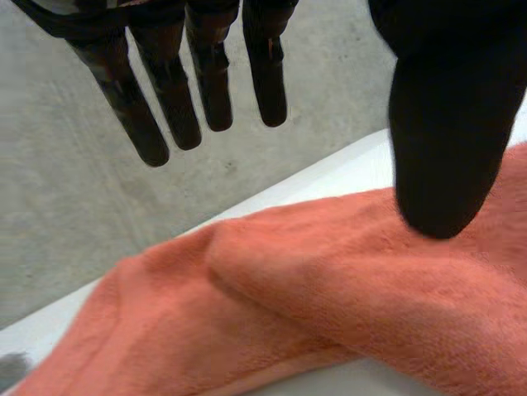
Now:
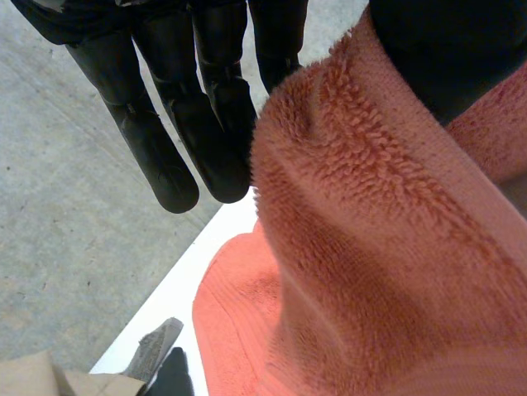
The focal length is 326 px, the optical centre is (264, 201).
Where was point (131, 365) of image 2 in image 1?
out of view
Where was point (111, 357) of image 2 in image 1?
out of view
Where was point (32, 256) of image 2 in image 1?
out of view
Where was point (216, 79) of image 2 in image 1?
moved
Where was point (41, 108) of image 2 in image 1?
[20, 48]
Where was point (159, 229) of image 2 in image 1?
[90, 234]
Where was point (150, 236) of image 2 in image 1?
[75, 238]
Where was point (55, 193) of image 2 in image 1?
out of view
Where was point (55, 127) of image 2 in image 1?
[25, 74]
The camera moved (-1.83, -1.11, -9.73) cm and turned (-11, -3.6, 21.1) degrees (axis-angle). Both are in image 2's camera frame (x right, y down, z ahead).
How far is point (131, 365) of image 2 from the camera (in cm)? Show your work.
Match in image 1: out of view, so can't triangulate
Depth by eye ~ 35.1 cm
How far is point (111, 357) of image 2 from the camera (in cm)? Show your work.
Match in image 1: out of view, so can't triangulate
Depth by eye ~ 52.8 cm
